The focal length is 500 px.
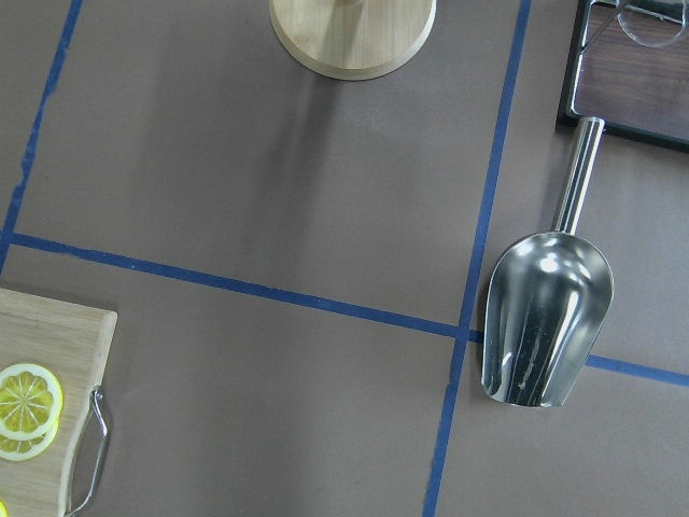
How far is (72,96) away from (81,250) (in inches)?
5.38

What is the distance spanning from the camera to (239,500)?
0.411 m

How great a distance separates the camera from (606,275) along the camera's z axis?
400 millimetres

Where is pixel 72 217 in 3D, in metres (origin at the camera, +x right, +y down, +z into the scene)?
(-0.233, -0.034, 0.425)

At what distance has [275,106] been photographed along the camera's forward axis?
0.442m

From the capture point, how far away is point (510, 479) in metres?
0.421

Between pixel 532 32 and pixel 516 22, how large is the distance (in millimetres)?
18

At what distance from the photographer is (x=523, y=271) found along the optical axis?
40.6cm

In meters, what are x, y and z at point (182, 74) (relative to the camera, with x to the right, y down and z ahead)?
(-0.144, -0.161, 0.440)

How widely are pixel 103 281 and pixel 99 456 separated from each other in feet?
0.469

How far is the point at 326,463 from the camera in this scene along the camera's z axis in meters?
0.417

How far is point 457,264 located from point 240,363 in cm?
20.5

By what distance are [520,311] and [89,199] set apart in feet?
1.234

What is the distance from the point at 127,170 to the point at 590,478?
0.479 meters

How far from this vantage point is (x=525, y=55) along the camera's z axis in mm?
456

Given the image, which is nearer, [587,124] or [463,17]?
[587,124]

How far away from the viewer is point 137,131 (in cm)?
43.4

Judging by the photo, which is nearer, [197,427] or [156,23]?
[197,427]

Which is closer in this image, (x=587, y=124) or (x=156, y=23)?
(x=587, y=124)

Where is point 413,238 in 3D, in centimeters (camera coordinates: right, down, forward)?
(6.1, -1.6, 43.6)

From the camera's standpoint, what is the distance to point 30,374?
0.390 m
